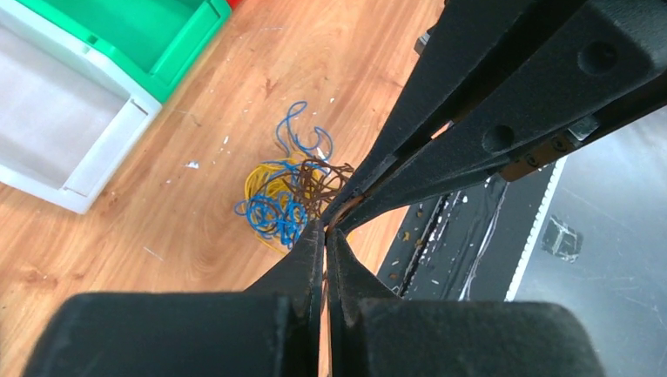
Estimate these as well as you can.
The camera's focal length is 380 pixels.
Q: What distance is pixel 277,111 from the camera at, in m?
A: 0.407 m
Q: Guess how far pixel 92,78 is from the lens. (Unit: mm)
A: 347 mm
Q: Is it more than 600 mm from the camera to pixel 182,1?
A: No
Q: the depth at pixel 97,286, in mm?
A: 341 mm
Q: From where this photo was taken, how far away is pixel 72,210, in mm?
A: 312 mm
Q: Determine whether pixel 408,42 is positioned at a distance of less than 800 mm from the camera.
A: Yes
